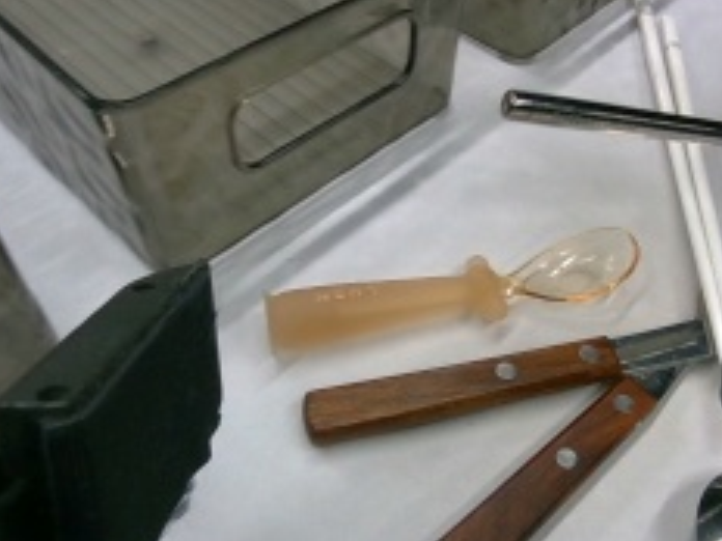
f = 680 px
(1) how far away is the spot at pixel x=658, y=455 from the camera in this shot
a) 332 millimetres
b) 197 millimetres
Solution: b) 197 millimetres
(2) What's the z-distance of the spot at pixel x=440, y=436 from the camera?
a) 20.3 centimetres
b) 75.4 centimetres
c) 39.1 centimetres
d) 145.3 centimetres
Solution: a) 20.3 centimetres
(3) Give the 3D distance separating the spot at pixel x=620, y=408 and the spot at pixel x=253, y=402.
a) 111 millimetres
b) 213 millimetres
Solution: a) 111 millimetres
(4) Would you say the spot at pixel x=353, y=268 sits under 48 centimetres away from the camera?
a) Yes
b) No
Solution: a) Yes
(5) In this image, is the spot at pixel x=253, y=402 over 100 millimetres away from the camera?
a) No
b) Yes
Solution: b) Yes
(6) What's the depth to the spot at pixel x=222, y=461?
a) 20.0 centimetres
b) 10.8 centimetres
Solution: a) 20.0 centimetres
